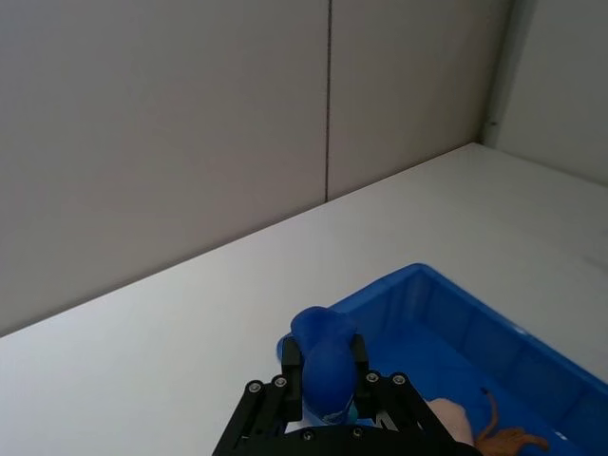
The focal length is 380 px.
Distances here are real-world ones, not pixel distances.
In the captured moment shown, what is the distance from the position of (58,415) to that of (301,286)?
0.869 ft

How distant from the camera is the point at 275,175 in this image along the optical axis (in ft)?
1.79

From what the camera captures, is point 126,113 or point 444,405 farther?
point 126,113

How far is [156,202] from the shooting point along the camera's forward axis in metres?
0.45

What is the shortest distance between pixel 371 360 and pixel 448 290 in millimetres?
100

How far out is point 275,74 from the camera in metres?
0.47

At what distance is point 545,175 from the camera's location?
2.312ft

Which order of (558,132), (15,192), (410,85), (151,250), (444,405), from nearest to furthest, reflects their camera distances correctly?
(444,405) → (15,192) → (151,250) → (410,85) → (558,132)

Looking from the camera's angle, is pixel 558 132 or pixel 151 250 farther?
pixel 558 132

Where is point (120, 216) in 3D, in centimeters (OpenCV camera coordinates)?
(-21.5, -0.8, 43.1)

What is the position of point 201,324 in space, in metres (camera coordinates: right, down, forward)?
(-0.113, 0.111, 0.407)

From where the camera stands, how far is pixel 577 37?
2.066 feet

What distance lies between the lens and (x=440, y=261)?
0.49 metres

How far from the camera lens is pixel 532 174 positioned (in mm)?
709

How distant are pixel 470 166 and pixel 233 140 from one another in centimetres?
48.9

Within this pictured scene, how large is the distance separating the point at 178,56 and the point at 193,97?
45mm

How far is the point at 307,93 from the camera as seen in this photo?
1.682 feet

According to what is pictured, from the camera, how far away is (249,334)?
0.40 metres

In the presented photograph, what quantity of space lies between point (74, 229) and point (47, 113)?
126 mm

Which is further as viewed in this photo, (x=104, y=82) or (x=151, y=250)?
(x=151, y=250)

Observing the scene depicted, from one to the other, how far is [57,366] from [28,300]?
94mm

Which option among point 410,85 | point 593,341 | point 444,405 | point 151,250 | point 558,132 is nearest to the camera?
point 444,405

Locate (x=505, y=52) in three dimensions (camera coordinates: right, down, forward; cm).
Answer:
(39.3, -33.4, 72.8)
